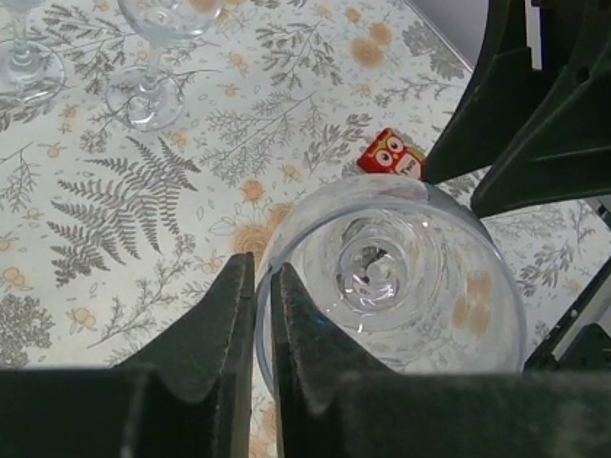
depth of point <204, 236>
Round it. Approximately 0.48 m.
Along the viewing direction, how far away is point <336, 249>? Round it. It's about 0.18 m away.
At what distance from the camera does point <496, 77> appear? Round it. Around 0.33 m.
